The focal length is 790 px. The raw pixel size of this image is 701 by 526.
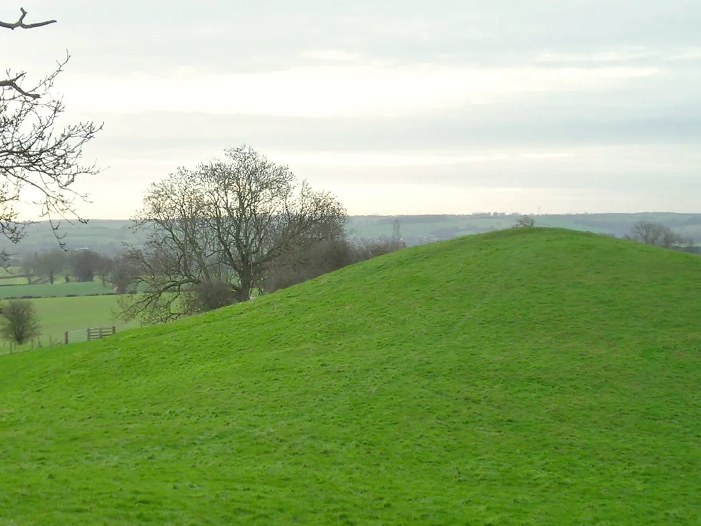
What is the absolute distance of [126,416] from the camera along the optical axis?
28499 mm

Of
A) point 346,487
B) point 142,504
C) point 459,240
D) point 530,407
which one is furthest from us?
point 459,240

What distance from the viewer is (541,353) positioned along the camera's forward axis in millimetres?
35533

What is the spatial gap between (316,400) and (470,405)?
18.5 ft

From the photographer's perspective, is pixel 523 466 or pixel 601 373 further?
pixel 601 373

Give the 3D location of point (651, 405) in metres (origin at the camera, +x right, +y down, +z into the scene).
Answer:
(10.73, 5.19, 29.91)

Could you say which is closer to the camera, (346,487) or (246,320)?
(346,487)

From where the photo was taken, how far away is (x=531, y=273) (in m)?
47.7

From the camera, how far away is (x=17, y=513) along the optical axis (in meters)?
15.4

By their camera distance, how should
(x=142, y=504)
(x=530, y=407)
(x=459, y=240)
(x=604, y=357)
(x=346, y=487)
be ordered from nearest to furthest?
(x=142, y=504)
(x=346, y=487)
(x=530, y=407)
(x=604, y=357)
(x=459, y=240)

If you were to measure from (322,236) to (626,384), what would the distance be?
4323 cm

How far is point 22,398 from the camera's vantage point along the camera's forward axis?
107 ft

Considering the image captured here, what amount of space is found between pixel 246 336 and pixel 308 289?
31.2 feet

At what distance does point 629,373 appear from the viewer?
109 feet

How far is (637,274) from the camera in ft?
155

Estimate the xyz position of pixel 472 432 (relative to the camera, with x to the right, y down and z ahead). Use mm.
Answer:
(3920, 5564, 26259)

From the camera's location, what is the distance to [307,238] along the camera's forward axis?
67288mm

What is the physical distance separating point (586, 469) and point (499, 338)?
577 inches

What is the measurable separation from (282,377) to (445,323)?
34.6ft

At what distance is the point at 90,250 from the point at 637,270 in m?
33.0

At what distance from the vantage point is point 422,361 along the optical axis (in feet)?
113

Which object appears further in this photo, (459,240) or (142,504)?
(459,240)

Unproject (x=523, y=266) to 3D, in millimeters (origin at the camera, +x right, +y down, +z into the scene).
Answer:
(10218, 289, 49366)
